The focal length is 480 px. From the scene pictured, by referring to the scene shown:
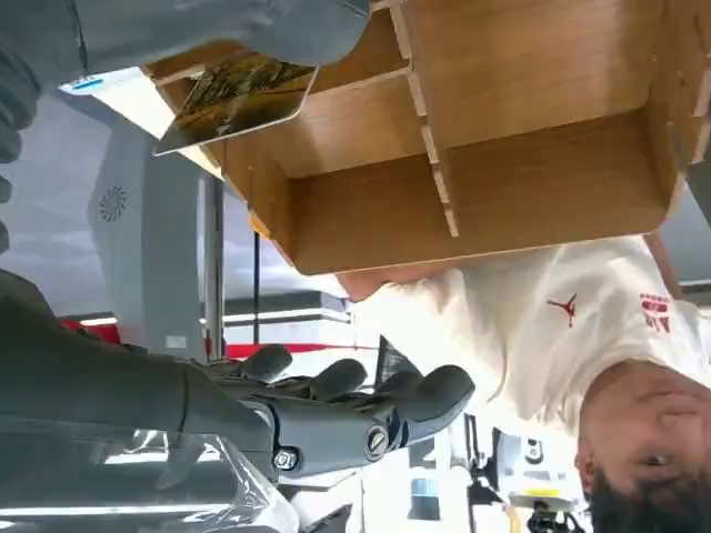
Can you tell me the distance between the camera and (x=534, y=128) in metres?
0.26

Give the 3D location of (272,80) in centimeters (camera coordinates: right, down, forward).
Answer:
(-2.7, -6.1, 15.5)

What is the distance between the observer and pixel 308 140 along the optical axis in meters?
0.27

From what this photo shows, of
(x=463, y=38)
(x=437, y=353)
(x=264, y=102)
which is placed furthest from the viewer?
(x=437, y=353)

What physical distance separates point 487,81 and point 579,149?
0.06m

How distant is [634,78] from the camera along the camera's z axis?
0.23m

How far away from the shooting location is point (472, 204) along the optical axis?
0.26 metres

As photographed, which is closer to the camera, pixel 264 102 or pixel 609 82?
pixel 264 102

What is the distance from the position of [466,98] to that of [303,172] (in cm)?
10.5

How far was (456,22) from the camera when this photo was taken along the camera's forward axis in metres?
0.21

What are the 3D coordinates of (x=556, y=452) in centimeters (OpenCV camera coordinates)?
(69.0, 64.4, 168.9)

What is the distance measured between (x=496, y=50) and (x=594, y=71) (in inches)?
1.96

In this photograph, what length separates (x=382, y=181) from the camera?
286 mm

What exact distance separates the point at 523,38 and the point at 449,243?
104mm

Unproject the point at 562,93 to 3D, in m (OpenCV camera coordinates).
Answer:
(0.102, -0.085, 0.242)

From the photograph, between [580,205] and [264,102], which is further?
[580,205]

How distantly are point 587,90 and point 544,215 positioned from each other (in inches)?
2.48

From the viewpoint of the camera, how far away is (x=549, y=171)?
10.09 inches

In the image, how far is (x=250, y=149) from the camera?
25.7cm

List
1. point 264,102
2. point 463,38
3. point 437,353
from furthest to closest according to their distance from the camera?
1. point 437,353
2. point 463,38
3. point 264,102

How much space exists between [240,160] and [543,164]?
0.519ft

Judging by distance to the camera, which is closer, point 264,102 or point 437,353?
point 264,102

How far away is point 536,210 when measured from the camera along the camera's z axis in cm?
25.4
